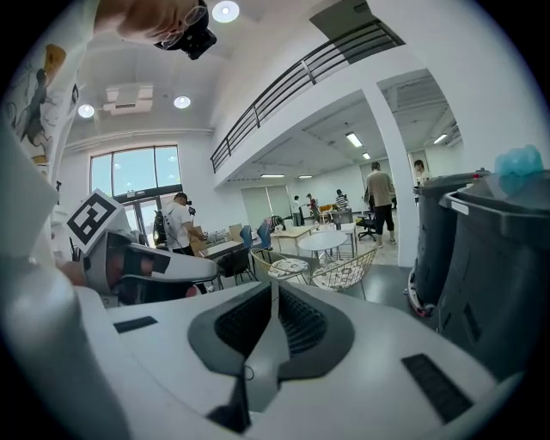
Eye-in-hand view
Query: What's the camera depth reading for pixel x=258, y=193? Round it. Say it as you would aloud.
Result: Six hundred thirty-four centimetres
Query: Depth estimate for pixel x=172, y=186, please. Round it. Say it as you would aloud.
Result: Four hundred twelve centimetres
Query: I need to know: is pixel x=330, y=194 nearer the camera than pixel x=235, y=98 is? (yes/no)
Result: No
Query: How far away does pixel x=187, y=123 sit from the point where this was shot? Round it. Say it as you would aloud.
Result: Three hundred eighty-one centimetres
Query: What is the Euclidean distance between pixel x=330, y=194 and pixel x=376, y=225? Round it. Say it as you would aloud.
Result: Three hundred ninety-three centimetres
